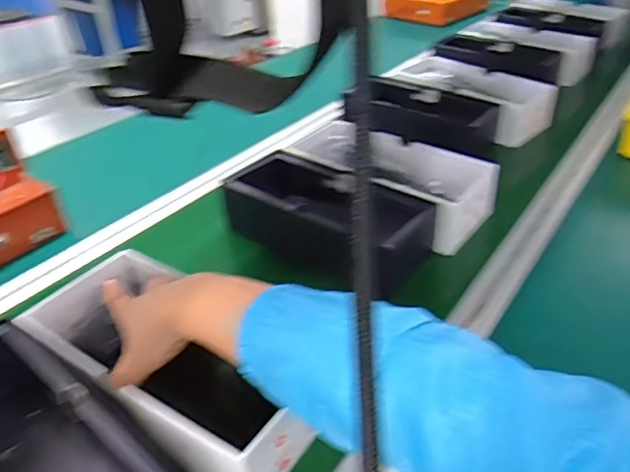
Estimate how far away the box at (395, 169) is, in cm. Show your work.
Endpoints: (329, 121), (481, 225)
Physical size ≈ 25.1 cm
Size in pixels = √((481 - 329)² + (225 - 121)²) = 184 px
Focal length ≈ 540 px
Distance = focal length × physical size / size in pixels = 540 × 25.1 / 184 = 73.7 cm
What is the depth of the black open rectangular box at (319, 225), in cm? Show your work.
Endpoints: (223, 186), (427, 258)
Physical size ≈ 27.2 cm
Size in pixels = √((427 - 223)² + (258 - 186)²) = 216 px
Distance = focal length × physical size / size in pixels = 540 × 27.2 / 216 = 68.0 cm
